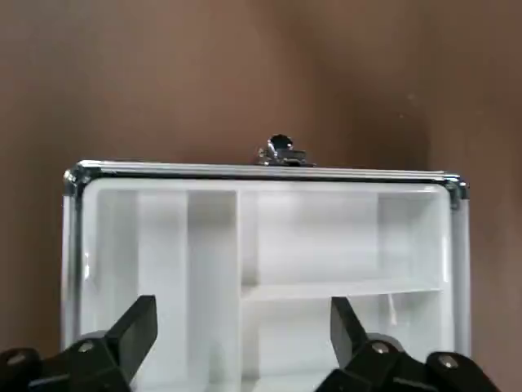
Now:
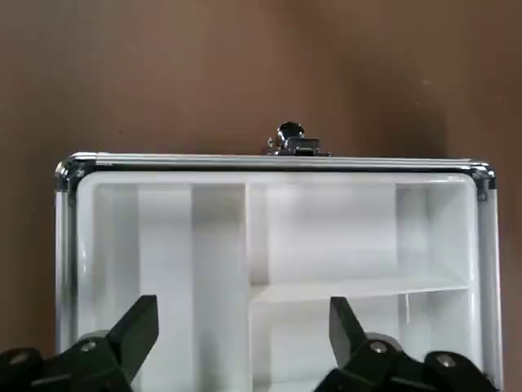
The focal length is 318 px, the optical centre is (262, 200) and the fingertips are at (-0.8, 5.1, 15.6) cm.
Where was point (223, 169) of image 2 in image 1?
[217, 177]
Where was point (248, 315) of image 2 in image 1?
[238, 313]
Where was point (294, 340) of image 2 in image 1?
[282, 337]
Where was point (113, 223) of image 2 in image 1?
[114, 225]
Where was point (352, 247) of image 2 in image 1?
[337, 251]
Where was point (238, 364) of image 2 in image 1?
[229, 360]
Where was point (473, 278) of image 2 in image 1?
[446, 281]
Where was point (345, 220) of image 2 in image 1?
[331, 225]
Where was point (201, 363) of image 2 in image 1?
[193, 358]
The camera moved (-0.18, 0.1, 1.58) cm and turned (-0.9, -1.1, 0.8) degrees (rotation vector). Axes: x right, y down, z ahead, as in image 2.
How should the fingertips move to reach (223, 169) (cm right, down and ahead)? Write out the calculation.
Match in image 1: (217, 177)
Lens distortion: small
Corrected for the turn = (217, 177) rotated by (0.9, 1.1, -0.8) degrees = (223, 173)
Parallax in y = 173 − 169 = 4 px, too small to triangulate
Depth by eye ≈ 17.0 cm
Right of the camera = (x − centre x) × depth ÷ focal length = (223 − 262) × 17.0 ÷ 318 = -2.1 cm
Down from the camera = (y − centre y) × depth ÷ focal length = (169 − 200) × 17.0 ÷ 318 = -1.7 cm
From the fingertips = (right, down, depth) − fingertips = (-2.1, -1.7, 17.0) − (-0.8, 5.1, 15.6) = (-1.3, -6.8, 1.4) cm
Is that point where the fingertips would close? no
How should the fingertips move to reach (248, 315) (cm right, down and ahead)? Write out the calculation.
Match in image 1: (238, 313)
Lens distortion: small
Corrected for the turn = (238, 313) rotated by (0.9, 1.1, -0.8) degrees = (246, 308)
Parallax in y = 308 − 315 = -7 px, too small to triangulate
Depth by eye ≈ 19.7 cm
Right of the camera = (x − centre x) × depth ÷ focal length = (248 − 262) × 19.7 ÷ 318 = -0.9 cm
Down from the camera = (y − centre y) × depth ÷ focal length = (315 − 200) × 19.7 ÷ 318 = 7.1 cm
From the fingertips = (right, down, depth) − fingertips = (-0.9, 7.1, 19.7) − (-0.8, 5.1, 15.6) = (-0.1, 2.0, 4.1) cm
Is that point where the fingertips would close? no
